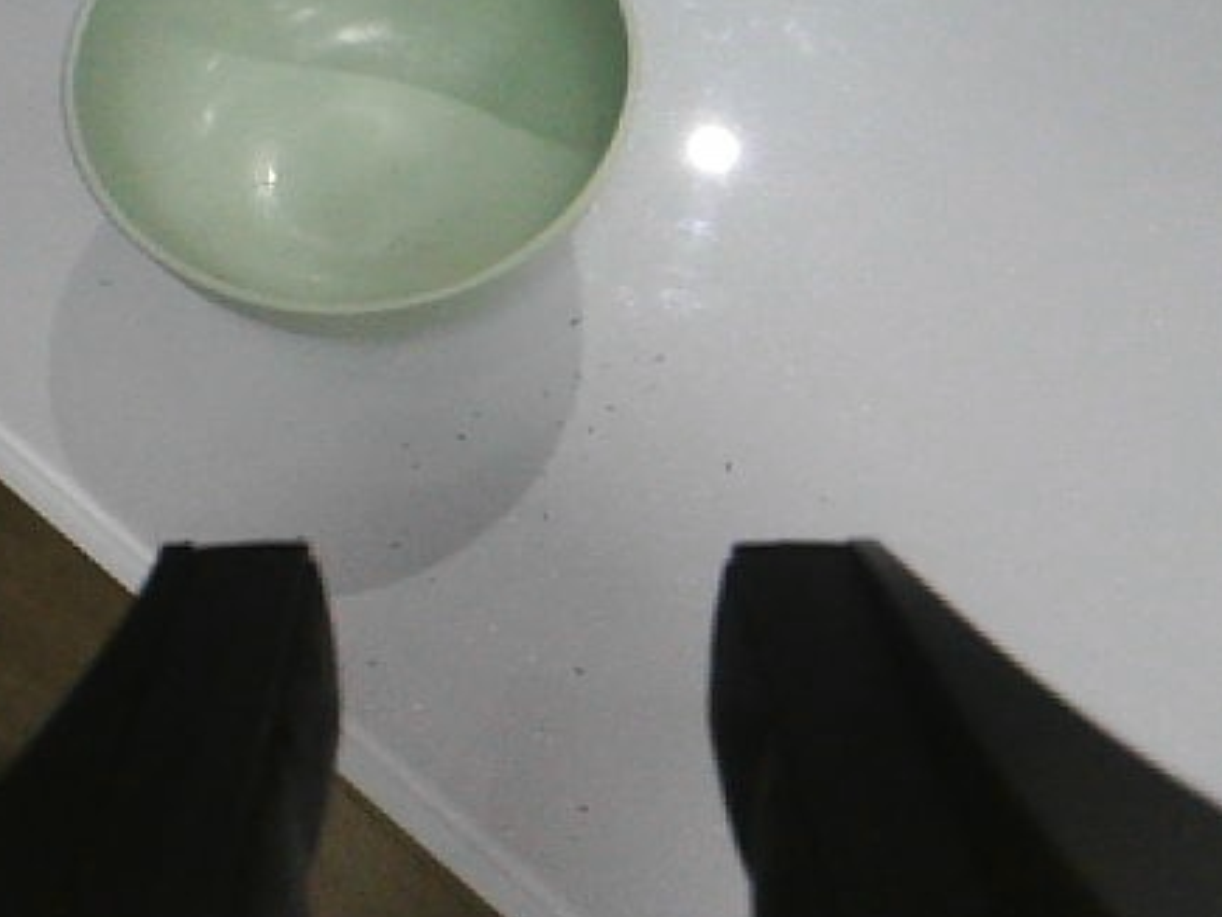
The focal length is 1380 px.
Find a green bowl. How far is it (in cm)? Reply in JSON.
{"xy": [346, 85], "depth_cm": 38.0}
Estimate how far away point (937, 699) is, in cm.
9.0
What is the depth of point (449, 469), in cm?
34.1
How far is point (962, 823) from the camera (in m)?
0.08
